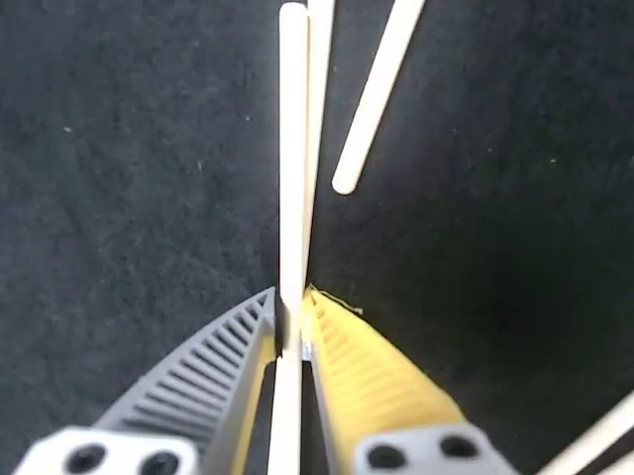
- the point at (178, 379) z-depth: 9.3 centimeters
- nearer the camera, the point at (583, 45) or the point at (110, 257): The point at (583, 45)
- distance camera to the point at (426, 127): 9.8 centimeters
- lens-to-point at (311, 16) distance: 9.6 centimeters
